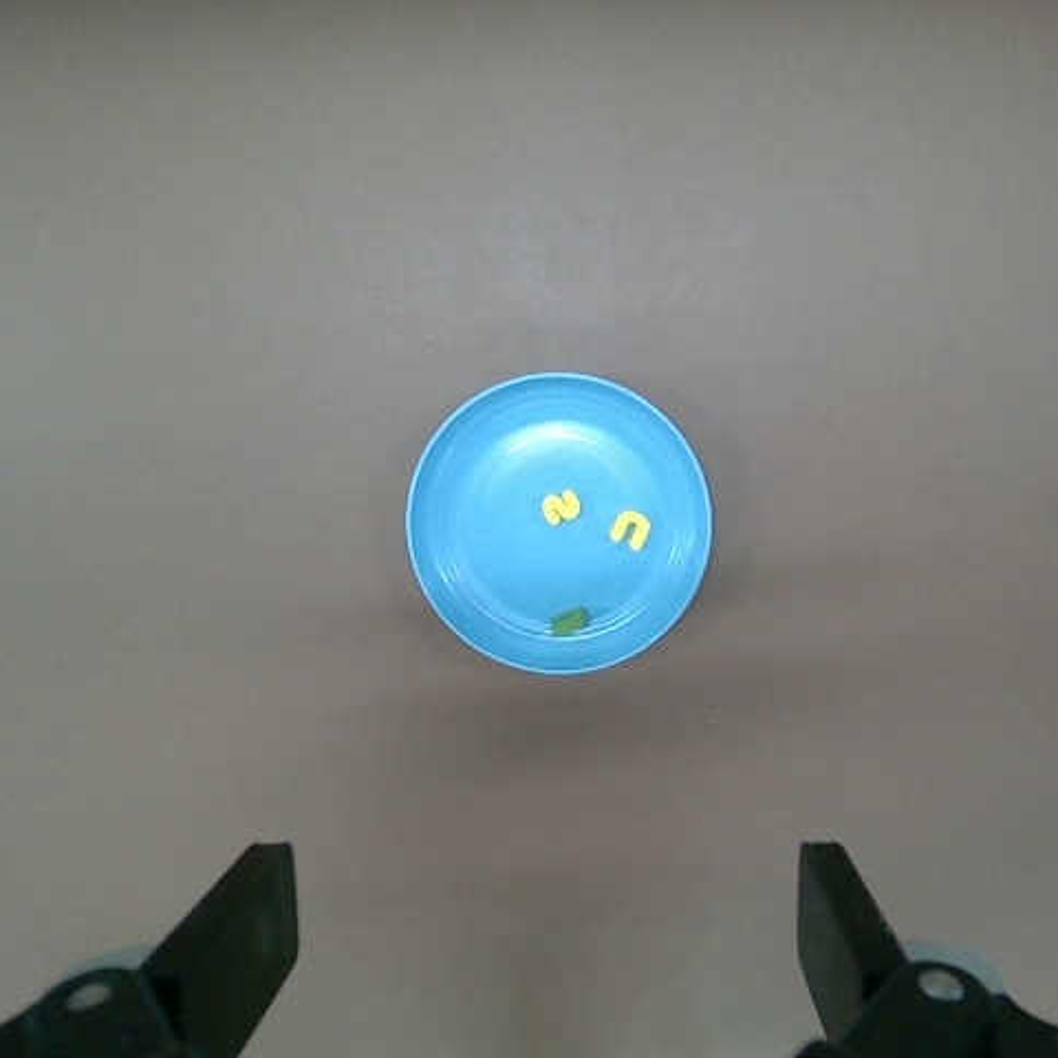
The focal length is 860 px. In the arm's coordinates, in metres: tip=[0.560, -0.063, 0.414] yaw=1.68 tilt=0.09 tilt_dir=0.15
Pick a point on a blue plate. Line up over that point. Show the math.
Blue plate: at (532, 578)
Where the gripper would land: (586, 520)
Offset right in the image ≈ -0.037 m
Offset up in the image ≈ -0.038 m
Image right, in the arm's axes = (cos(yaw), sin(yaw)) = (cos(1.68), sin(1.68)) = (-0.109, 0.994)
Image up, in the arm's axes = (-sin(yaw), cos(yaw)) = (-0.994, -0.109)
Move = offset right × image right + offset up × image up = -0.037 × (-0.109, 0.994) + (-0.038) × (-0.994, -0.109) = (0.042, -0.033) m
New position = tip + move = (0.560, -0.063) + (0.042, -0.033) = (0.602, -0.096) m
Length of the move = √(0.042² + (-0.033)²) = 0.053 m
Lined up before the move (within 0.02 m)? 0.053 ≥ 0.02, so no
